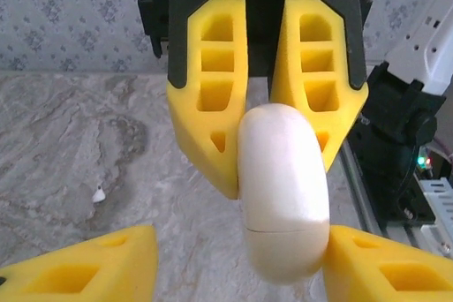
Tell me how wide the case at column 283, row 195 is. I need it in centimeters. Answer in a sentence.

A grasp on the case at column 283, row 195 requires a jaw opening of about 2 cm.

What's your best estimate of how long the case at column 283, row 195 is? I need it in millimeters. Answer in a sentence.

The estimate for the length of the case at column 283, row 195 is 44 mm.

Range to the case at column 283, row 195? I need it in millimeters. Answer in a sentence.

Measured from the camera, the case at column 283, row 195 is 77 mm away.

